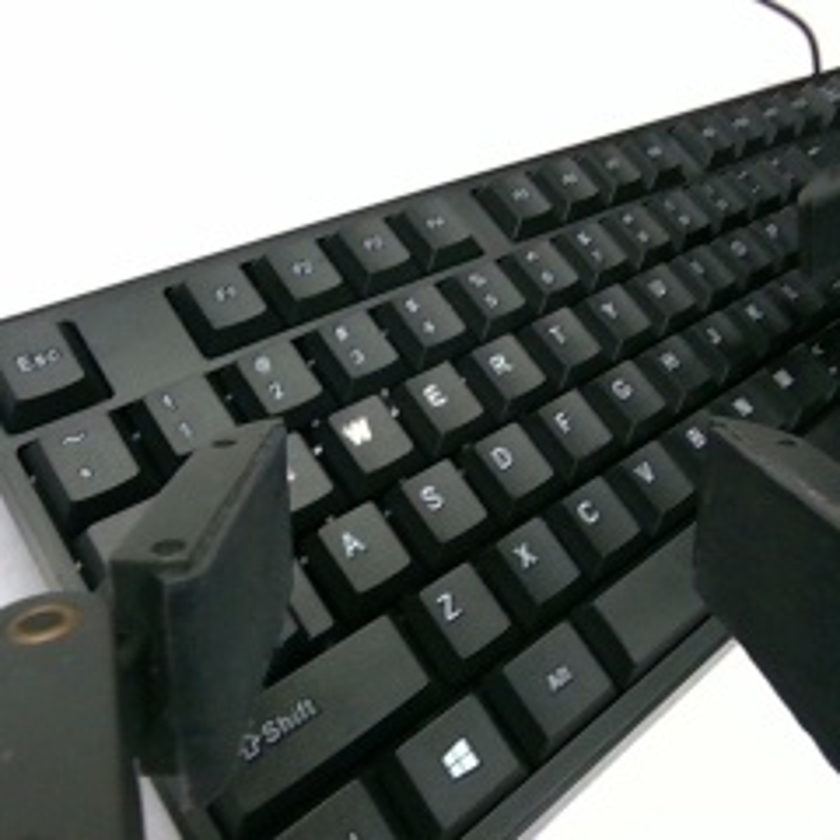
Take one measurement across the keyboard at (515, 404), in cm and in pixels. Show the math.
True size ≈ 13.6 cm
Endpoints: (448, 183), (618, 742)
Size in pixels = √((618 - 448)² + (742 - 183)²) = 584 px
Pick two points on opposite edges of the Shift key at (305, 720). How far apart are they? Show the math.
True size ≈ 1.7 cm
Endpoints: (281, 685), (341, 771)
Size in pixels = √((341 - 281)² + (771 - 685)²) = 105 px
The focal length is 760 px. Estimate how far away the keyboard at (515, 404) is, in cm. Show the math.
Depth = focal length · true size / size in pixels = 760 · 13.6 / 584 = 17.7 cm
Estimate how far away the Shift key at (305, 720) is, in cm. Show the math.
Depth = focal length · true size / size in pixels = 760 · 1.7 / 105 = 12.3 cm
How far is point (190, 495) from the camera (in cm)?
8.1
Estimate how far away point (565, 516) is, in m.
0.15
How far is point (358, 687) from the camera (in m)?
0.13
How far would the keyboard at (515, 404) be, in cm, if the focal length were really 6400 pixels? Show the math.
Depth = focal length · true size / size in pixels = 6400 · 13.6 / 584 = 149.0 cm
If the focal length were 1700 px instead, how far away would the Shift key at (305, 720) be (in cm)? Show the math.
Depth = focal length · true size / size in pixels = 1700 · 1.7 / 105 = 27.5 cm
